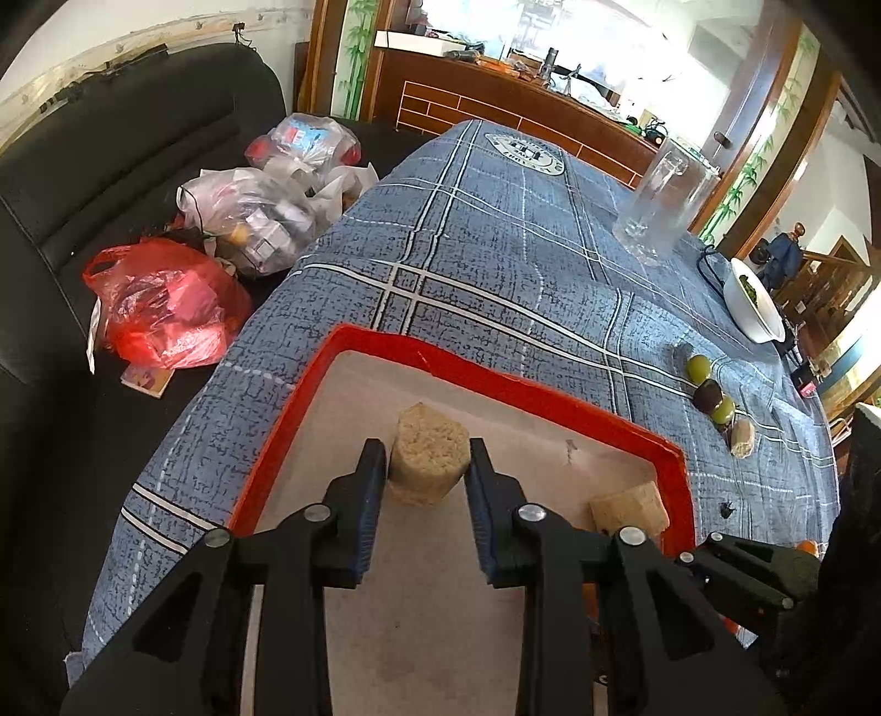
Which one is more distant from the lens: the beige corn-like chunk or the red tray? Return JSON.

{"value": "red tray"}

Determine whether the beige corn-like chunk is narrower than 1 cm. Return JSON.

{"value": false}

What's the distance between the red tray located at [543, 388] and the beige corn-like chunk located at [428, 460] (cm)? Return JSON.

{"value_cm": 6.8}

